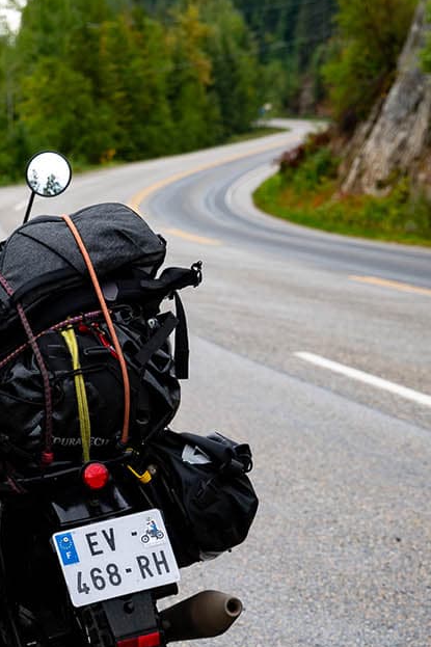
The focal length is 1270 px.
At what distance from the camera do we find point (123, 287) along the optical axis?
9.95ft

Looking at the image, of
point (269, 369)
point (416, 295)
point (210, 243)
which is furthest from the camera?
point (210, 243)

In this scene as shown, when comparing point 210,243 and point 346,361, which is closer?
point 346,361

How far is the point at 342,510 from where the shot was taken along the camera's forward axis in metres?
5.66

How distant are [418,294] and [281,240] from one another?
10.3 meters

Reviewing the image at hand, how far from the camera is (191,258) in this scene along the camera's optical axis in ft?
57.6

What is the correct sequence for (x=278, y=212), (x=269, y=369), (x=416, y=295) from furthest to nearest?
(x=278, y=212) → (x=416, y=295) → (x=269, y=369)

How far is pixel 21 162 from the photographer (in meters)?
70.2

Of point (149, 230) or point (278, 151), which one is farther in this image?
point (278, 151)

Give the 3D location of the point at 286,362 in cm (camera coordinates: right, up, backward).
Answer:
(51, -29, -938)

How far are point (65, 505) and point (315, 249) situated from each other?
1877 cm

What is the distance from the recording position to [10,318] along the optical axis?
2.84m

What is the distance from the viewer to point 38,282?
2.87 metres

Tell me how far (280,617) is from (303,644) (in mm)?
251

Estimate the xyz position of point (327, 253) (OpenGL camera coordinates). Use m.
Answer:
(1.77, 1.11, -20.46)

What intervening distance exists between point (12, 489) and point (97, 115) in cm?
7315

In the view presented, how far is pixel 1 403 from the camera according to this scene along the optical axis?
2823 mm

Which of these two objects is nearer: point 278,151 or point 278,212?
point 278,212

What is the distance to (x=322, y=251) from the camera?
2095 cm

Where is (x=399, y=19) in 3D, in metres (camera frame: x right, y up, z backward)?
(5.01, 8.33, -35.21)

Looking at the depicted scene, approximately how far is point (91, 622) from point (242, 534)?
510mm

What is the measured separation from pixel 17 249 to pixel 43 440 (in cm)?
46

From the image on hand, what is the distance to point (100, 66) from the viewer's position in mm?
76556
